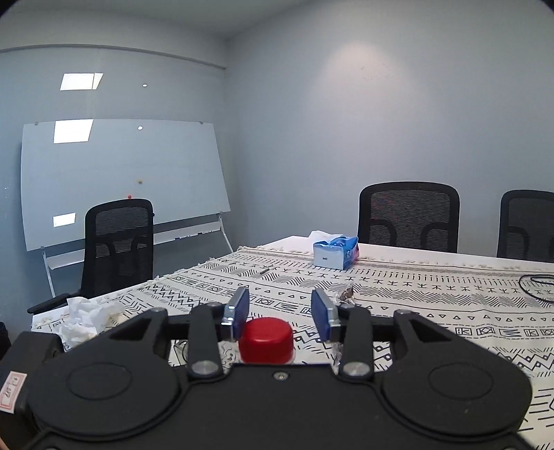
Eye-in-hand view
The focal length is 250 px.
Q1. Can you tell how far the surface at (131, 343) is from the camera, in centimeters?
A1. Roughly 6.0 centimeters

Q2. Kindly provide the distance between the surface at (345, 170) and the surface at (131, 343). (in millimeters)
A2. Roughly 1872 millimeters

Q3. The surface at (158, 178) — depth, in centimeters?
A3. Roughly 185.2 centimeters

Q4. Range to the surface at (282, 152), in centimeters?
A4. Roughly 209.1 centimeters

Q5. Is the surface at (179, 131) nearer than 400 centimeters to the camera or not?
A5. Yes

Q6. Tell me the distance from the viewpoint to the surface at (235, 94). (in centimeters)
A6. Roughly 232.1 centimeters

